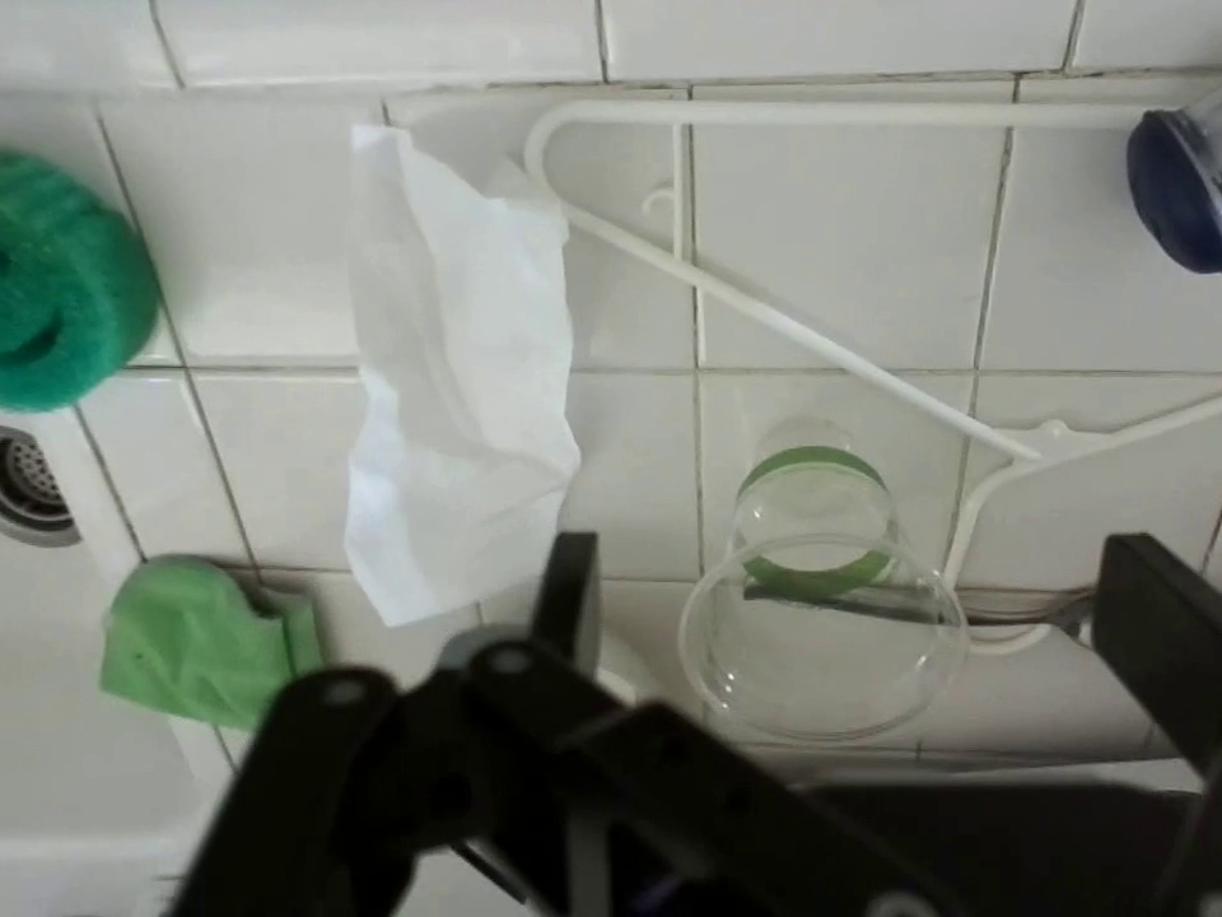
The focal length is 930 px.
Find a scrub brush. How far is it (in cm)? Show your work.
Position in the image: (8, 284)
Endpoints: (8, 150), (8, 409)
Size in pixels = 409 - 150 = 259 px
Real size ≈ 10.1 cm
Depth = focal length * real size / size in pixels = 930 * 10.1 / 259 = 36.3 cm
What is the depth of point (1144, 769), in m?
0.45
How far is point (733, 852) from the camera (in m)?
0.08
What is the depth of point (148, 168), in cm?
36.2
